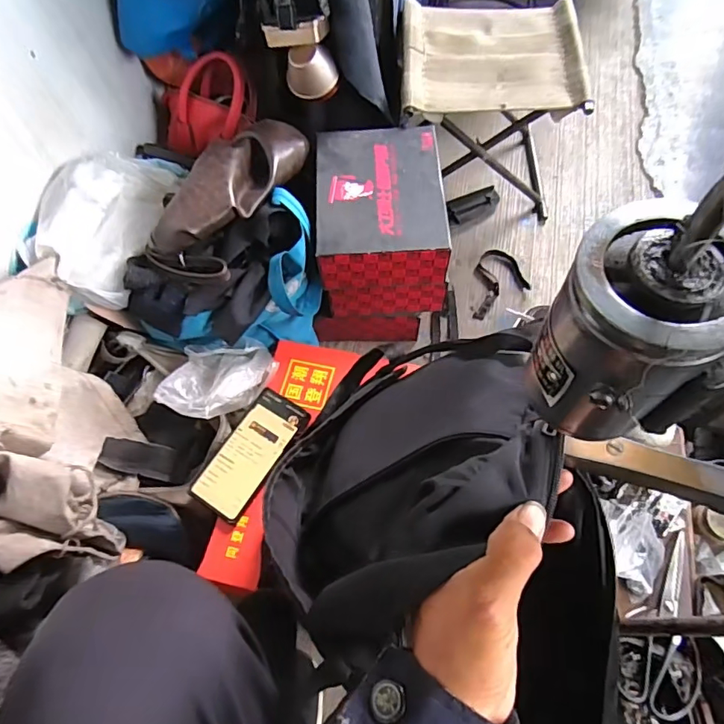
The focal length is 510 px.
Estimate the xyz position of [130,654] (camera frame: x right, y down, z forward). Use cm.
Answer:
(-11.6, 14.7, 25.5)

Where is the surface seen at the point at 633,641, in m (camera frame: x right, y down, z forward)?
(0.300, 0.309, 0.564)

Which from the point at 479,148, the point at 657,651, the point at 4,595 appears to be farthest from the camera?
the point at 479,148

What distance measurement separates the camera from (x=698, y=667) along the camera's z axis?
54.5 cm

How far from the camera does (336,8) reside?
60.0 cm

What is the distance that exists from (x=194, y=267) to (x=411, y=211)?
27.5cm

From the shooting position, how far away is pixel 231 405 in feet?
2.044

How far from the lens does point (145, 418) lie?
2.130 feet

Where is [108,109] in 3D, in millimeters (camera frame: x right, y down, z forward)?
(-357, -356, 717)

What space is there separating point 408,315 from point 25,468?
0.491 m

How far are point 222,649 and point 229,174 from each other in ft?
1.639

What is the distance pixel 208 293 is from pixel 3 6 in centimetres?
36.7

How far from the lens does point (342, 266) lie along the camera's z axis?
2.059ft

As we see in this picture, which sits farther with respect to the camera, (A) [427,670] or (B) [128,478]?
(B) [128,478]

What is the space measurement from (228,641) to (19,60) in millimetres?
655

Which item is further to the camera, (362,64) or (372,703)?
(362,64)

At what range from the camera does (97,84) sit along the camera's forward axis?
69.0cm

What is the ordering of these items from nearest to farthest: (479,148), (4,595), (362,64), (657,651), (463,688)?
1. (463,688)
2. (4,595)
3. (657,651)
4. (362,64)
5. (479,148)

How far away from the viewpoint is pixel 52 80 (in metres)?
0.623

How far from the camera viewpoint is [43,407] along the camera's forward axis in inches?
21.79

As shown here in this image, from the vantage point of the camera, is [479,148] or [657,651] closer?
[657,651]

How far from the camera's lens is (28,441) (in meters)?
0.519

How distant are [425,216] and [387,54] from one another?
291mm
